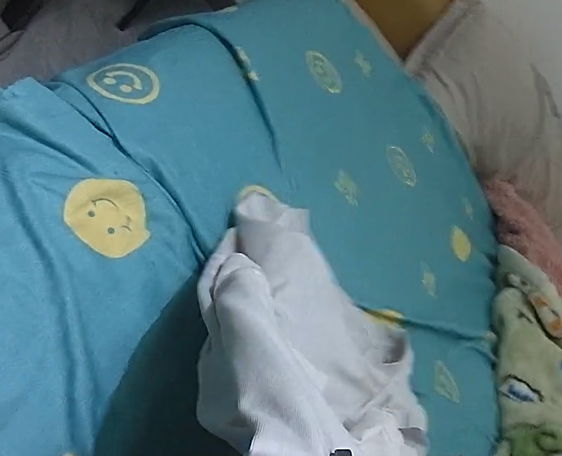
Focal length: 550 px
Camera distance of the surface at (x=406, y=112) (inches)? Answer in a sentence.
I'd say 40 inches.
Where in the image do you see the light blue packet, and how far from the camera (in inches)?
This image doesn't seem to have a light blue packet in it.
Farther one, the surface at (x=443, y=335) or the surface at (x=520, y=195)? Answer in a sentence.
The surface at (x=520, y=195) is the more distant one.
Depth reading at the beige pillow (inches)? Tell me briefly.
46 inches, roughly.
